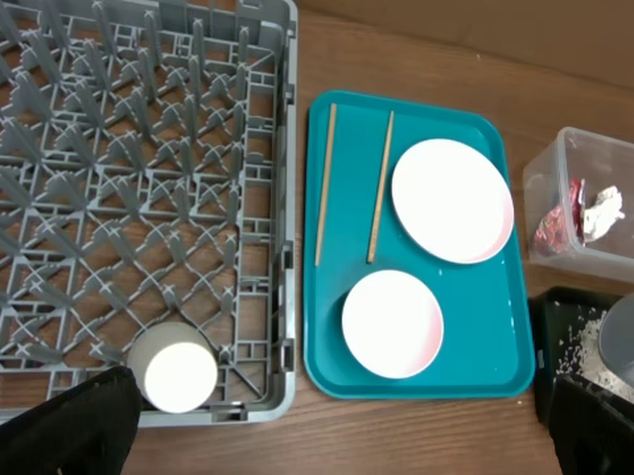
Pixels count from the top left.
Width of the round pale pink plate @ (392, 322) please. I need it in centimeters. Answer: 12.0
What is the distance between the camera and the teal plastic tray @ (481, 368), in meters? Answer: 0.542
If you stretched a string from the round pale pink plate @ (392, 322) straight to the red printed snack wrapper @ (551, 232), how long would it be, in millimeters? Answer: 257
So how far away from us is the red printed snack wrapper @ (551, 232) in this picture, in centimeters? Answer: 57.8
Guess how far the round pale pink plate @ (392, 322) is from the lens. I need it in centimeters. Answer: 50.7
